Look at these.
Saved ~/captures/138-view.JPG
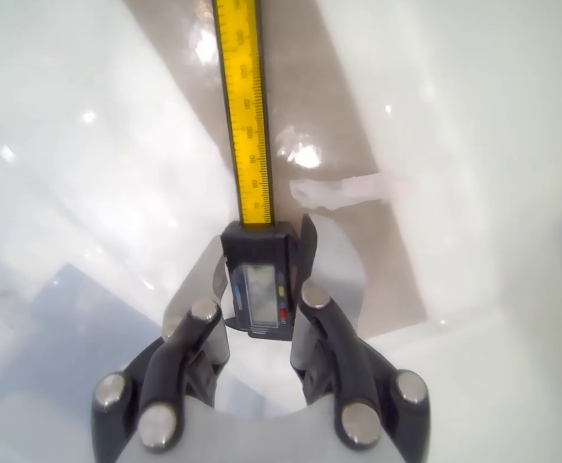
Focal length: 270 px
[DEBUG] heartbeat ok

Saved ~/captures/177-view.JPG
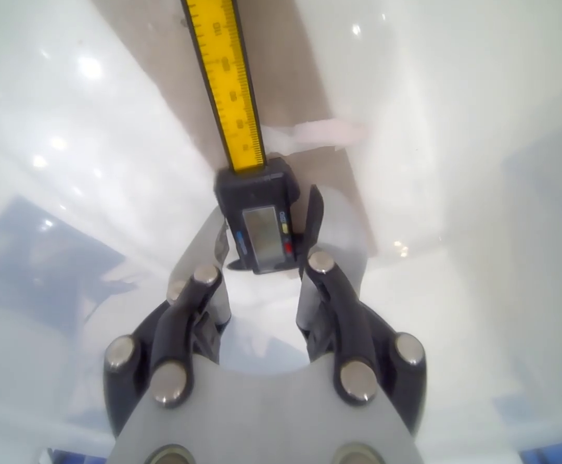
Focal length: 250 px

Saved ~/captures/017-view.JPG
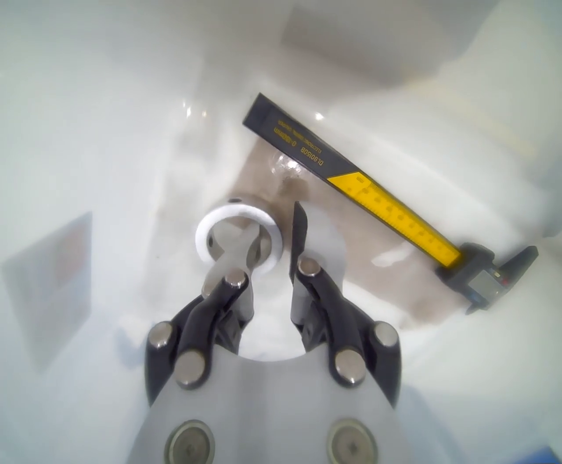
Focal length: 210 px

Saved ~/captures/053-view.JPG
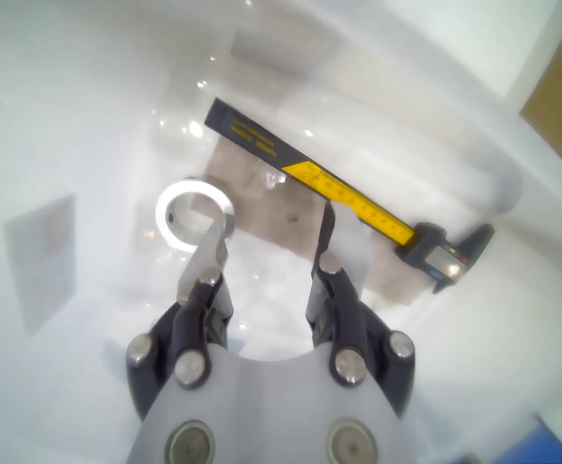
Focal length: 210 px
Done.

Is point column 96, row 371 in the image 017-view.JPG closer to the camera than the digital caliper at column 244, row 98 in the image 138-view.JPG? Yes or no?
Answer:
No
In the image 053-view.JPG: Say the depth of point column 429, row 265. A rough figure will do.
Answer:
~0.16 m
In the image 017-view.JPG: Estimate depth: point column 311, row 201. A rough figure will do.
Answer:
~0.12 m
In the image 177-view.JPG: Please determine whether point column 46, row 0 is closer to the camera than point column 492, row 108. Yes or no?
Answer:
Yes
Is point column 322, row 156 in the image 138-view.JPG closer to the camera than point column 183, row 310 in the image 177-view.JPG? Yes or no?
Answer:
No
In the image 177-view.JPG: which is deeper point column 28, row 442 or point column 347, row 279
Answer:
Point column 28, row 442
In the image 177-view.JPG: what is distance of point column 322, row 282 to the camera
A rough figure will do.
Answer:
~0.08 m
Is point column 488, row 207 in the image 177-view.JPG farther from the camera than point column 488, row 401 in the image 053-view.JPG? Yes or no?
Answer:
No
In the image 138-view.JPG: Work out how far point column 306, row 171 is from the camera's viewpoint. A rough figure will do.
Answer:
~0.12 m
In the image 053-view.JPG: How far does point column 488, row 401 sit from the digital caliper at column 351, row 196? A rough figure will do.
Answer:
~0.50 m
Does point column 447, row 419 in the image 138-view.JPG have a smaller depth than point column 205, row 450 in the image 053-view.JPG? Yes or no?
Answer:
No
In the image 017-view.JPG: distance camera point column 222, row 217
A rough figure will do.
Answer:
~0.12 m
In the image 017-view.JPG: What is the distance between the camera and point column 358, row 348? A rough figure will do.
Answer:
~0.06 m
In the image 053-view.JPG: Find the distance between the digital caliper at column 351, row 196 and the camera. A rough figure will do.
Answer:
~0.14 m
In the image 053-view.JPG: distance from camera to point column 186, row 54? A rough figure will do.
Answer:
~0.11 m
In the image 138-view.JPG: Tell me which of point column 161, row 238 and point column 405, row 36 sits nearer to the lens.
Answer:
Point column 405, row 36
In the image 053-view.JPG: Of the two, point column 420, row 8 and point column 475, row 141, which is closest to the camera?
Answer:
Point column 420, row 8
